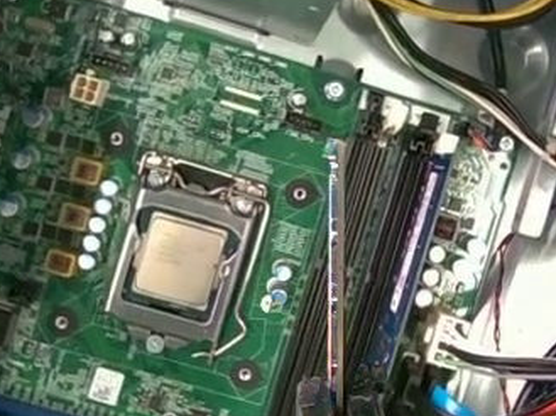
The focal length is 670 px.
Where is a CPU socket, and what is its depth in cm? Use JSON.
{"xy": [195, 230], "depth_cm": 25.9}
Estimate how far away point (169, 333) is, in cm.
26.1
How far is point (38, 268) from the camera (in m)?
0.26
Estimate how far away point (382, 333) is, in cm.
25.6
